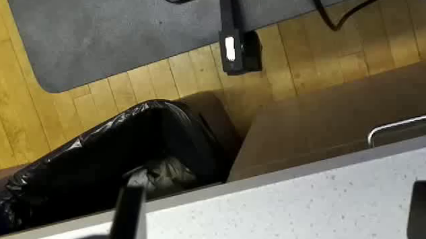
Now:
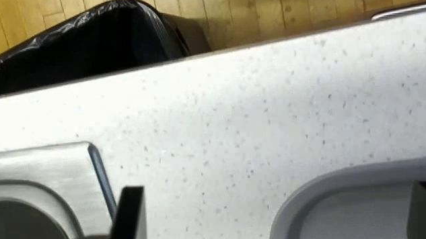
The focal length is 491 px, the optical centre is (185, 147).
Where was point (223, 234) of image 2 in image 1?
out of view
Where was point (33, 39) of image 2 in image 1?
[76, 139]
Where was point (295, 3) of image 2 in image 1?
[303, 70]
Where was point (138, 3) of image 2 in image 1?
[166, 103]
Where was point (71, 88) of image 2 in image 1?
hidden
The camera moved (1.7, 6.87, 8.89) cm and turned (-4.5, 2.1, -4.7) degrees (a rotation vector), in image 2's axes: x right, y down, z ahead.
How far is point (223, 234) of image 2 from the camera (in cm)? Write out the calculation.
In image 1: out of view, so can't triangulate
Estimated depth ≈ 36.0 cm
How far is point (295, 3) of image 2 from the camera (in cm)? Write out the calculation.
In image 1: (303, 70)
Lens distortion: small
With the camera's turn undone = (303, 70) rotated by (4.5, -2.1, 4.7) degrees = (293, 40)
Disparity in y = 40 - 3 = 37 px
Pixels from centre = 40 - 147 = -107 px
Depth = (focal length × move down - pixels from centre × move ahead) / disparity = (491 × 6.87 - (-107) × 8.89) / 37 = (3373.17 - (-951.23)) / 37 = 4324.4 / 37 = 116.9 cm
